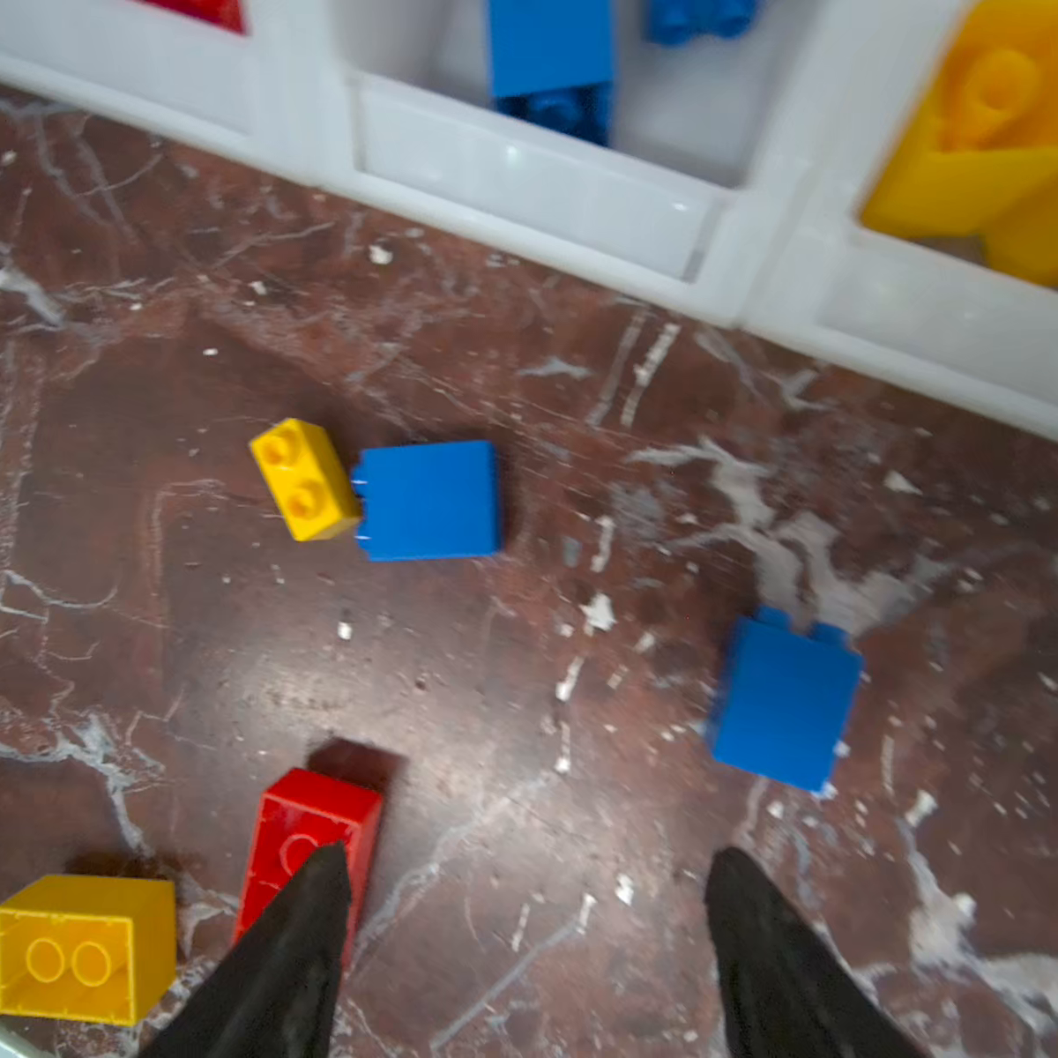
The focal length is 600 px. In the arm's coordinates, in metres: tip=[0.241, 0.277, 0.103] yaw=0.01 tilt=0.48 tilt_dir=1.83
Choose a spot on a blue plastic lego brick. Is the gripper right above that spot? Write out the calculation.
Blue plastic lego brick: at (427, 490)
Spot straight below the gripper: (564, 703)
Gap right in the picture ≈ -0.040 m
Gap up in the picture ≈ 0.061 m
Picture right, in the arm's axes = (cos(yaw), sin(yaw)) = (cos(0.01), sin(0.01)) = (1.000, 0.010)
Picture up, in the arm's axes = (-sin(yaw), cos(yaw)) = (-0.010, 1.000)
Move = gap right · picture right + gap up · picture up = -0.040 · (1.000, 0.010) + 0.061 · (-0.010, 1.000) = (-0.041, 0.061) m
Target = tip + move = (0.241, 0.277) + (-0.041, 0.061) = (0.200, 0.338) m
Distance to move = √((-0.041)² + 0.061²) = 0.073 m
Lined up (within 0.02 m)? 0.073 ≥ 0.02, so no
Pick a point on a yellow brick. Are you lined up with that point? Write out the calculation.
Yellow brick: at (85, 935)
Spot straight below the gripper: (564, 703)
Gap right in the picture ≈ -0.147 m
Gap up in the picture ≈ -0.068 m
Picture right, in the arm's axes = (cos(yaw), sin(yaw)) = (cos(0.01), sin(0.01)) = (1.000, 0.010)
Picture up, in the arm's axes = (-sin(yaw), cos(yaw)) = (-0.010, 1.000)
Move = gap right · picture right + gap up · picture up = -0.147 · (1.000, 0.010) + (-0.068) · (-0.010, 1.000) = (-0.146, -0.069) m
Target = tip + move = (0.241, 0.277) + (-0.146, -0.069) = (0.095, 0.208) m
Distance to move = √((-0.146)² + (-0.069)²) = 0.161 m
Lined up (within 0.02 m)? 0.161 ≥ 0.02, so no
